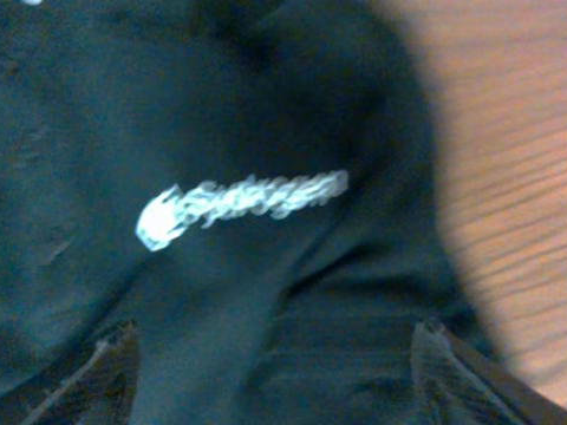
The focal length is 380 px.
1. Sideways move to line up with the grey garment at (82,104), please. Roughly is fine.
4 in to the left.
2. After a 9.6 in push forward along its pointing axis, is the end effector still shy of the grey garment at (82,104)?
Nope.
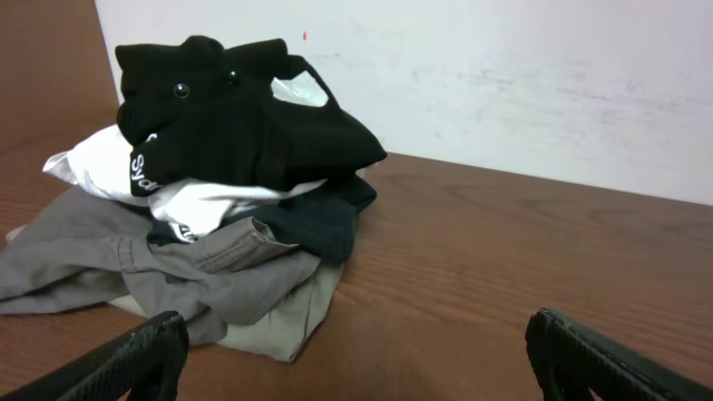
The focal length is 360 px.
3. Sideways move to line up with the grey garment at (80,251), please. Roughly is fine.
7 in to the left.
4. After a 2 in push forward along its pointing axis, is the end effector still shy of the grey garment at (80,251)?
Yep.
